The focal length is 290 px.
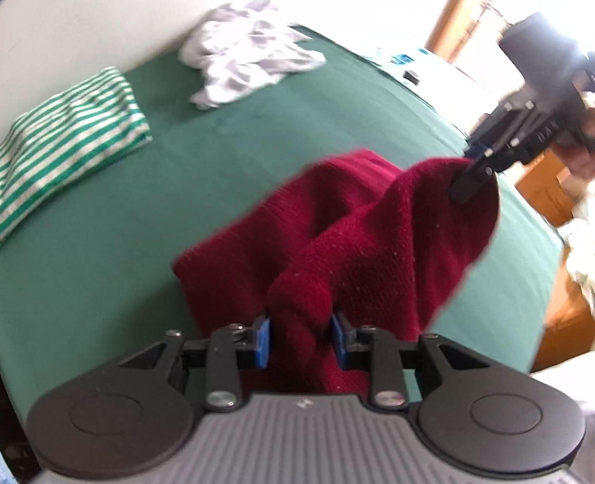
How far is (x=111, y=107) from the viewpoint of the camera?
28.1 cm

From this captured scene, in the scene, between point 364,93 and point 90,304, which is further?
point 364,93

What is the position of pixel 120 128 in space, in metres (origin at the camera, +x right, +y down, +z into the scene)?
(-0.213, -0.135, 0.274)

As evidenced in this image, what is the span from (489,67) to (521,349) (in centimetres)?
242.2

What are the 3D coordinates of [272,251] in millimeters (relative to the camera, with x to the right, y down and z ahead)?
(-18, 7, 207)

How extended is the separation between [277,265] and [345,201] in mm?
75

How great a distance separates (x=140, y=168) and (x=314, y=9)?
606mm

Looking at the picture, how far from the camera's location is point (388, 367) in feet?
0.233

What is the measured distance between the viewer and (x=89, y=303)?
0.211m

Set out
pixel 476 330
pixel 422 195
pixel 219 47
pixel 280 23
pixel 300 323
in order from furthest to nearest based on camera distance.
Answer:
pixel 280 23 → pixel 219 47 → pixel 476 330 → pixel 422 195 → pixel 300 323

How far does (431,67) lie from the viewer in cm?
84.1

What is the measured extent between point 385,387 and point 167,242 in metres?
0.243

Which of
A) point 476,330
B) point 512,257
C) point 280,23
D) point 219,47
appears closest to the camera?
point 476,330

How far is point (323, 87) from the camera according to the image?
0.411 metres

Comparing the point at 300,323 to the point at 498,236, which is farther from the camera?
the point at 498,236

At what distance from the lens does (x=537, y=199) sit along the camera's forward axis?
1120 mm

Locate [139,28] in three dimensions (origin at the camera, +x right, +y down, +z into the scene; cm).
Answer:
(-28.0, -37.2, 33.4)

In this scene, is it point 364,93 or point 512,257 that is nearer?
point 512,257

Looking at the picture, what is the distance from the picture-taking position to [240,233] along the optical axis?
8.49 inches

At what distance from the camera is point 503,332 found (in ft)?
0.834

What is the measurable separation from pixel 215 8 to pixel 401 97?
1.322 feet

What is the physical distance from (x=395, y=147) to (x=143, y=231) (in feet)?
1.081

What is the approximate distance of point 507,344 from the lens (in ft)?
0.815
